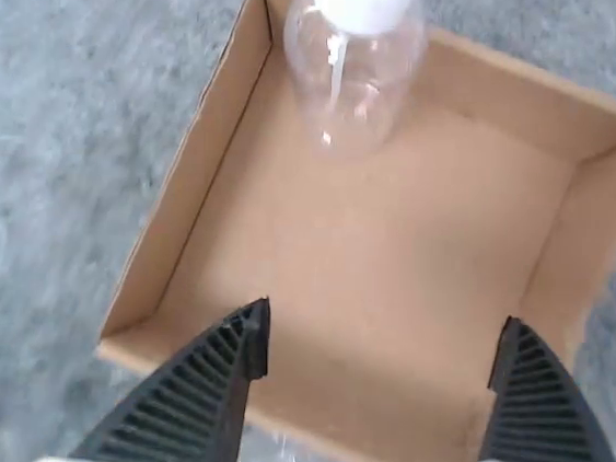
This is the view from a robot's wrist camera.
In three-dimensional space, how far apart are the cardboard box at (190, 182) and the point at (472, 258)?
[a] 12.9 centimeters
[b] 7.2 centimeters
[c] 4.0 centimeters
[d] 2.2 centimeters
a
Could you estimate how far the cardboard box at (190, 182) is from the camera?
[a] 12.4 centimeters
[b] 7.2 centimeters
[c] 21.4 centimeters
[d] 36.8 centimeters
c
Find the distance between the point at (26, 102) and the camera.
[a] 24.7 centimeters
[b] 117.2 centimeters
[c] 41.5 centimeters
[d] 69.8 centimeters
a
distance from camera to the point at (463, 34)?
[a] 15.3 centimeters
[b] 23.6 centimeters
b
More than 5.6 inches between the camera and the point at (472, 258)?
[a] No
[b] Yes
b
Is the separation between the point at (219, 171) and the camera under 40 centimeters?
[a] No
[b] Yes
b
